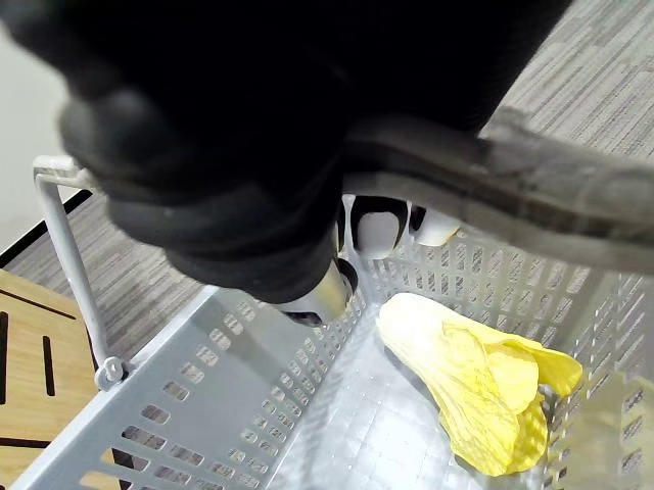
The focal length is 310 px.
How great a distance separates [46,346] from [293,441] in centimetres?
66.1

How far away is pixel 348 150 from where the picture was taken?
0.06 metres

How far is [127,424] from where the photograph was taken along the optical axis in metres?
0.18

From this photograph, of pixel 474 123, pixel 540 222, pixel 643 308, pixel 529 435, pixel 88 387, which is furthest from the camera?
pixel 88 387

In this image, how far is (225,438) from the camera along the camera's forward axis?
0.782ft

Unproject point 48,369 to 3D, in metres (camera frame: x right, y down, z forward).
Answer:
(-0.536, 0.223, 0.609)

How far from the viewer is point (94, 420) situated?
15.4 centimetres

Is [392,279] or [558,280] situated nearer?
[558,280]

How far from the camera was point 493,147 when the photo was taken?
0.06 metres

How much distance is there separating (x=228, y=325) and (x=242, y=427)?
0.10 meters

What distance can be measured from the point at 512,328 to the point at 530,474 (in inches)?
4.59

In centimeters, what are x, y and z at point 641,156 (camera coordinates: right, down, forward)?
(57.6, -17.9, 53.8)

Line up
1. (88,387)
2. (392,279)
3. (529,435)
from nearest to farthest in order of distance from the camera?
(529,435) → (392,279) → (88,387)

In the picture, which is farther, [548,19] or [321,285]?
[321,285]

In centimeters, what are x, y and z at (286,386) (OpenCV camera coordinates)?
(-3.0, 12.1, 28.9)

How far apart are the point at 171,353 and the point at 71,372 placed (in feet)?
2.15

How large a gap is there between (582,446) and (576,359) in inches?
2.82

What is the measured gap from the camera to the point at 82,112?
42mm

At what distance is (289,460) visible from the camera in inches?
11.65

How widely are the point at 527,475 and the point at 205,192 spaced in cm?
32.4

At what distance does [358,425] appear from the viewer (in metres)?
0.32

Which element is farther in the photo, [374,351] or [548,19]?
[374,351]

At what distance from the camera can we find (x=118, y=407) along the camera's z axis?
0.536 ft
